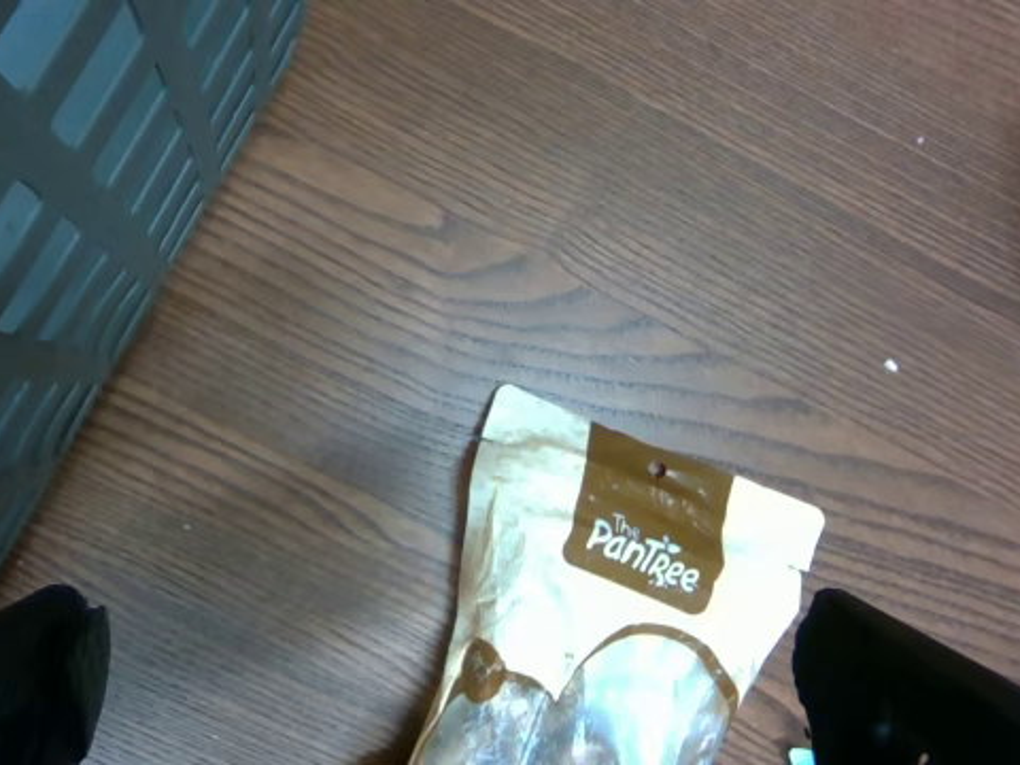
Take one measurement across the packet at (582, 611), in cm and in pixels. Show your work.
Actual span ≈ 13.3 cm
Opposite edges: (461, 574), (760, 666)
Apparent span = √((760 − 461)² + (666 − 574)²) = 313 px
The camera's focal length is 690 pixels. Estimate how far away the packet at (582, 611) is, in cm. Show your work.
Depth = focal length × actual span / apparent span = 690 × 13.3 / 313 = 29.3 cm
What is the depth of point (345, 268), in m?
0.292
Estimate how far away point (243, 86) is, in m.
0.218
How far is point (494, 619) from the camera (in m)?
0.269
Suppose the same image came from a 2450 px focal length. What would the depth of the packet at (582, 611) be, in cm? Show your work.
Depth = focal length × actual span / apparent span = 2450 × 13.3 / 313 = 104.1 cm
